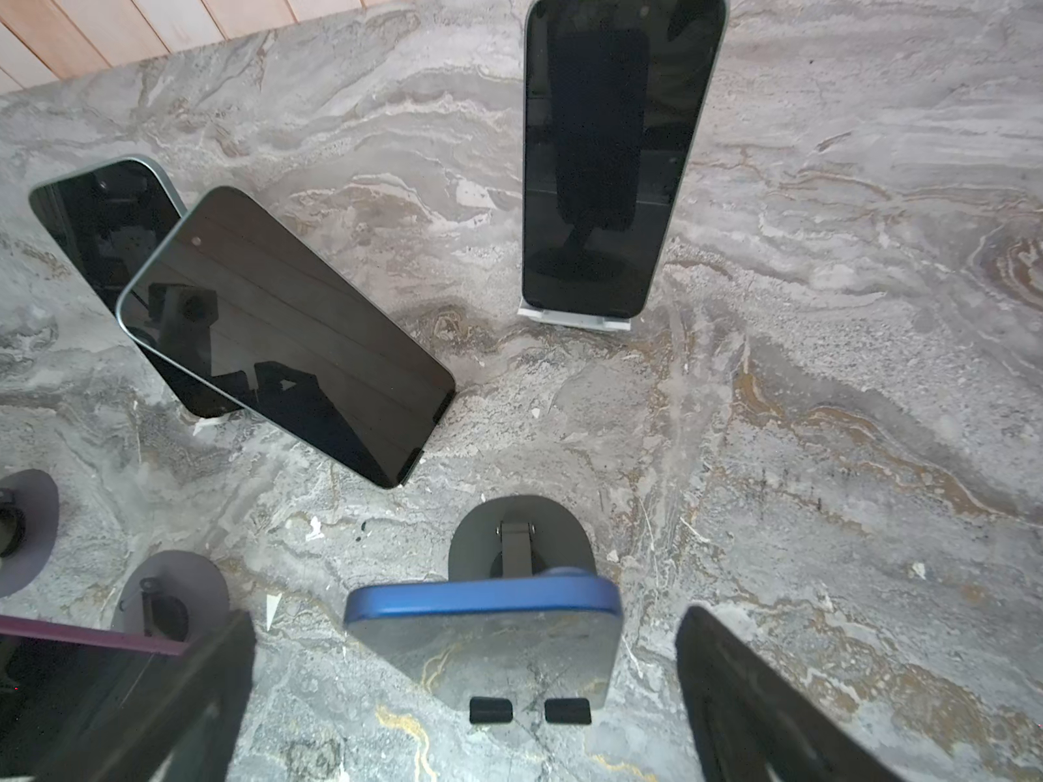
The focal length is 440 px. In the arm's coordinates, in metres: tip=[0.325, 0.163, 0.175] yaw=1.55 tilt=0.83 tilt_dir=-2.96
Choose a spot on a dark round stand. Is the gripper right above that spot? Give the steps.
Dark round stand: at (519, 535)
Spot straight below the gripper: (467, 624)
Gap right in the picture ≈ 0.001 m
Gap up in the picture ≈ 0.022 m
Picture right, in the arm's axes = (cos(yaw), sin(yaw)) = (cos(1.55), sin(1.55)) = (0.021, 1.000)
Picture up, in the arm's axes = (-sin(yaw), cos(yaw)) = (-1.000, 0.021)
Move = gap right · picture right + gap up · picture up = 0.001 · (0.021, 1.000) + 0.022 · (-1.000, 0.021) = (-0.022, 0.001) m
New position = tip + move = (0.325, 0.163) + (-0.022, 0.001) = (0.303, 0.164) m
Distance to move = √((-0.022)² + 0.001²) = 0.022 m
Lined up (within 0.02 m)? 0.022 ≥ 0.02, so no
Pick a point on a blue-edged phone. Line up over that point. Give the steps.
Blue-edged phone: at (482, 644)
Spot straight below the gripper: (467, 624)
Gap right in the picture ≈ -0.002 m
Gap up in the picture ≈ -0.008 m
Picture right, in the arm's axes = (cos(yaw), sin(yaw)) = (cos(1.55), sin(1.55)) = (0.021, 1.000)
Picture up, in the arm's axes = (-sin(yaw), cos(yaw)) = (-1.000, 0.021)
Move = gap right · picture right + gap up · picture up = -0.002 · (0.021, 1.000) + (-0.008) · (-1.000, 0.021) = (0.008, -0.002) m
New position = tip + move = (0.325, 0.163) + (0.008, -0.002) = (0.333, 0.161) m
Distance to move = √(0.008² + (-0.002)²) = 0.008 m
Lined up before moving (within 0.02 m)? 0.008 < 0.02, so yes
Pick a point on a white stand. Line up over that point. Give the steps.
White stand: at (579, 320)
Spot straight below the gripper: (467, 624)
Gap right in the picture ≈ 0.043 m
Gap up in the picture ≈ 0.139 m
Picture right, in the arm's axes = (cos(yaw), sin(yaw)) = (cos(1.55), sin(1.55)) = (0.021, 1.000)
Picture up, in the arm's axes = (-sin(yaw), cos(yaw)) = (-1.000, 0.021)
Move = gap right · picture right + gap up · picture up = 0.043 · (0.021, 1.000) + 0.139 · (-1.000, 0.021) = (-0.138, 0.046) m
New position = tip + move = (0.325, 0.163) + (-0.138, 0.046) = (0.187, 0.209) m
Distance to move = √((-0.138)² + 0.046²) = 0.145 m
Lined up before moving (within 0.02 m)? 0.145 ≥ 0.02, so no
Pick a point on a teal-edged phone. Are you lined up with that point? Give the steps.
Teal-edged phone: at (281, 331)
Spot straight below the gripper: (467, 624)
Gap right in the picture ≈ -0.093 m
Gap up in the picture ≈ 0.103 m
Picture right, in the arm's axes = (cos(yaw), sin(yaw)) = (cos(1.55), sin(1.55)) = (0.021, 1.000)
Picture up, in the arm's axes = (-sin(yaw), cos(yaw)) = (-1.000, 0.021)
Move = gap right · picture right + gap up · picture up = -0.093 · (0.021, 1.000) + 0.103 · (-1.000, 0.021) = (-0.105, -0.091) m
New position = tip + move = (0.325, 0.163) + (-0.105, -0.091) = (0.220, 0.072) m
Distance to move = √((-0.105)² + (-0.091)²) = 0.139 m
Lined up (within 0.02 m)? 0.139 ≥ 0.02, so no
